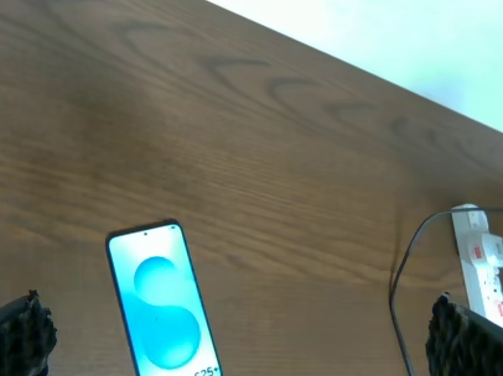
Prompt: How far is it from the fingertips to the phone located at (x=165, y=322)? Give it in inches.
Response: 11.7

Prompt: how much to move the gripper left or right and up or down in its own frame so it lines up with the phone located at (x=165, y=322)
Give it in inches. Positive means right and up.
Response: [-2.8, -8.0]

